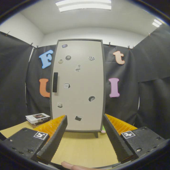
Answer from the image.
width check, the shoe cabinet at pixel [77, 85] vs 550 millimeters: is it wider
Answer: No.
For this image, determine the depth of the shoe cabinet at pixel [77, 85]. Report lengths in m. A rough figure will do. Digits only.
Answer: 0.50
